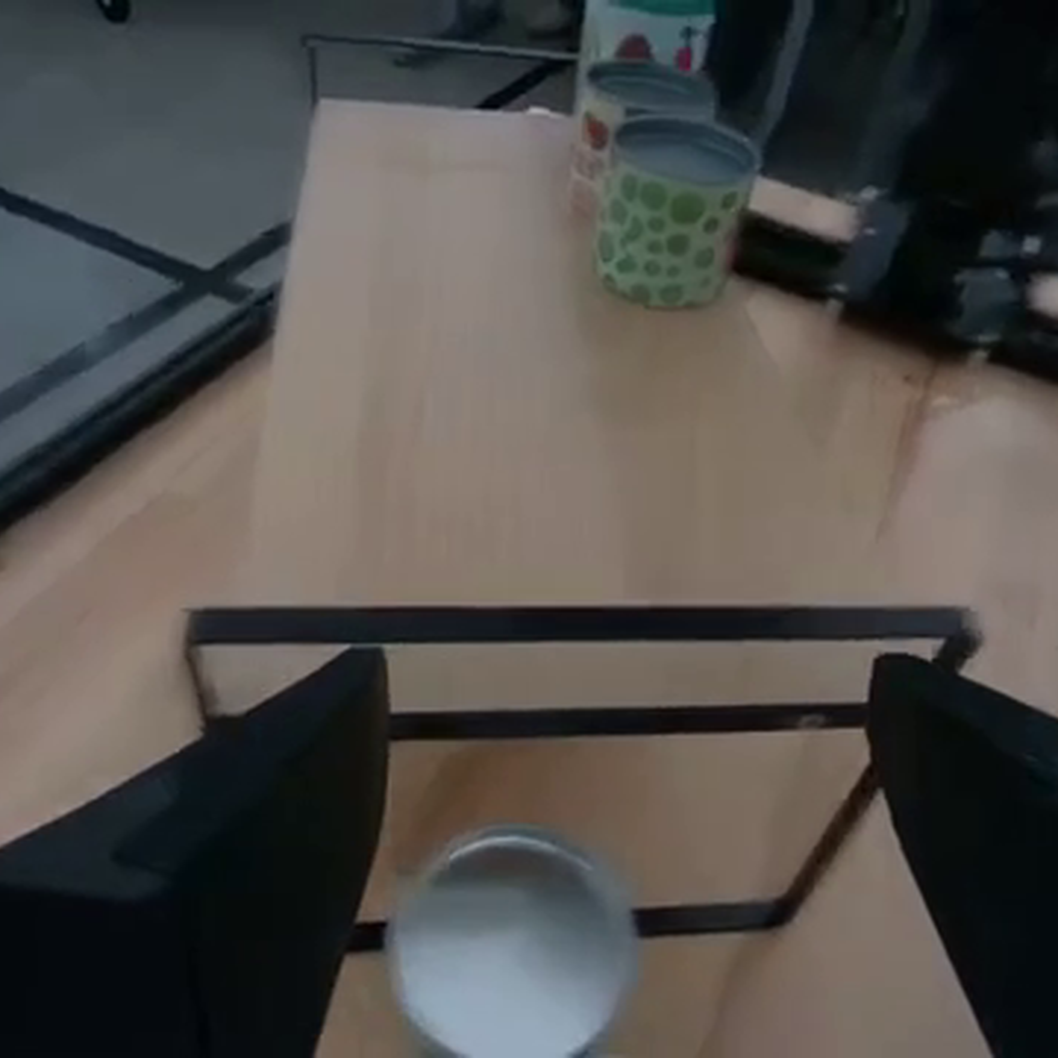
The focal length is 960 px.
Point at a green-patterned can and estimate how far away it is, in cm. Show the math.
Pixel: (683, 171)
Edge pixels: (653, 303), (693, 122)
Size in the image = √((693 - 653)² + (303 - 122)²) = 185 px
Real size ≈ 7.8 cm
Distance = focal length · real size / size in the image = 960 · 7.8 / 185 = 40.5 cm
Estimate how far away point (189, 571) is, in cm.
46.4
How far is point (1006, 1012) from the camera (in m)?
0.082
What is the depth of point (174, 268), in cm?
220.2
